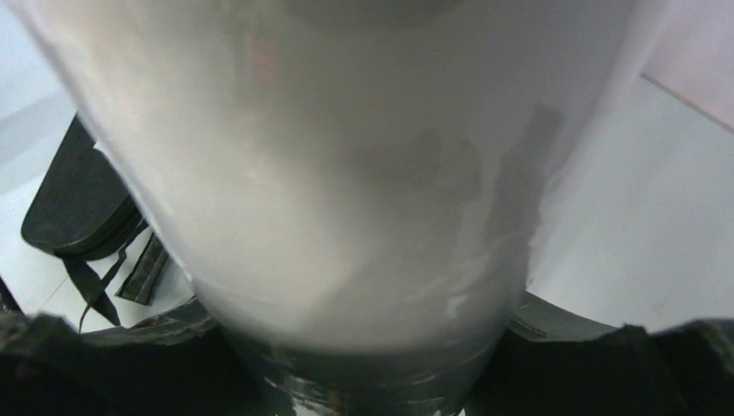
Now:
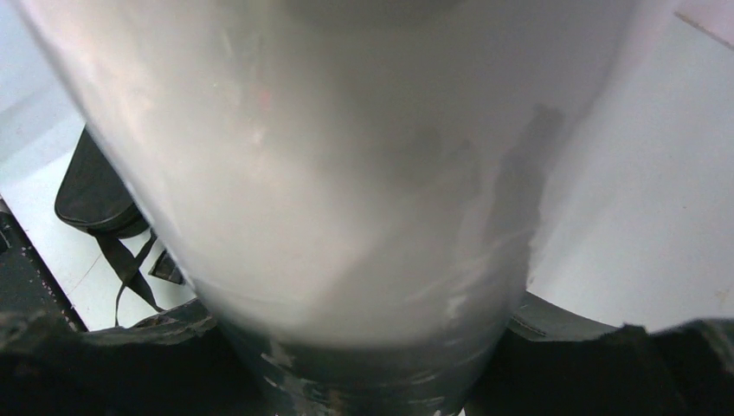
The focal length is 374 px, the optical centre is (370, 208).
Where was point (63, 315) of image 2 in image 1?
hidden
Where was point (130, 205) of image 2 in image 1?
[100, 227]
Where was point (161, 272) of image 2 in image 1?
[127, 293]
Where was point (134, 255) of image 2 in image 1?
[101, 277]
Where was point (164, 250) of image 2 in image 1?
[133, 270]
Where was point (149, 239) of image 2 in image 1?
[116, 261]
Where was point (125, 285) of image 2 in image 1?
[90, 307]
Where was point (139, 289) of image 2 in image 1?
[104, 310]
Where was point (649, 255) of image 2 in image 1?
[595, 272]
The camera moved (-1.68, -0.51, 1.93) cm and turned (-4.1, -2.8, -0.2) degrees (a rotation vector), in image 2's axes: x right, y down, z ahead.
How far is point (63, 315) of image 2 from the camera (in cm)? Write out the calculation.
Same point in image 1: hidden, so can't triangulate
Depth ≈ 32.8 cm
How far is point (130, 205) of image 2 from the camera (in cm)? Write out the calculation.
Same point in image 1: (100, 227)
Lens distortion: small
Without the rotation = (100, 227) rotated by (4.1, 2.8, 0.2) degrees = (127, 199)
Shift in y = 199 - 205 = -6 px, too small to triangulate
Depth ≈ 33.6 cm
